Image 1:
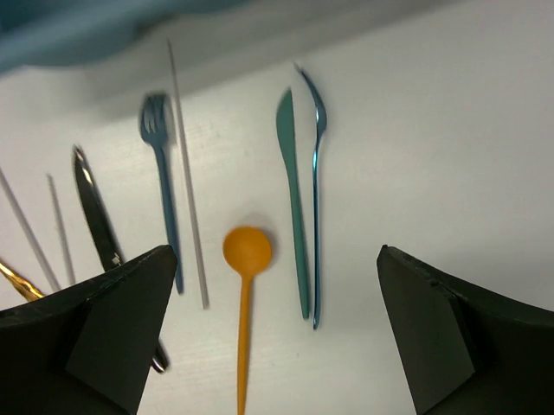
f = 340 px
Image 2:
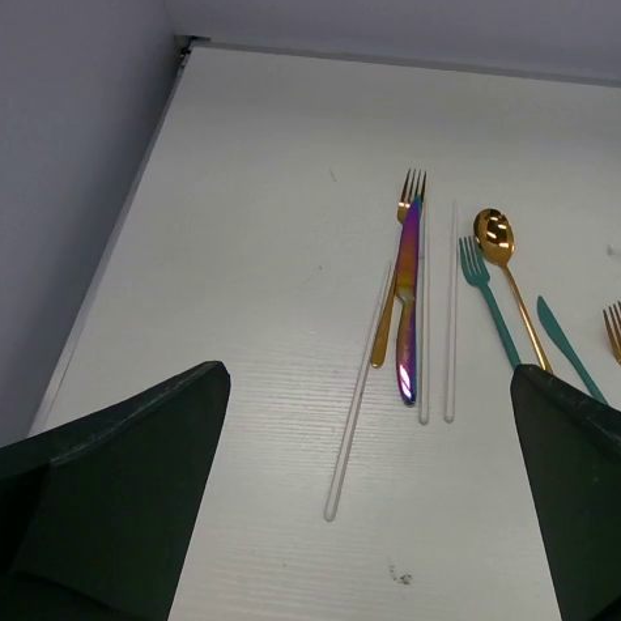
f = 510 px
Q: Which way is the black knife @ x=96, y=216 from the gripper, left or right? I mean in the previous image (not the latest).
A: Left.
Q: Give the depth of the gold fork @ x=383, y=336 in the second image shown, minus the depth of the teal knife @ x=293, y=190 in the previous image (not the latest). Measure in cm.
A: 16.1 cm.
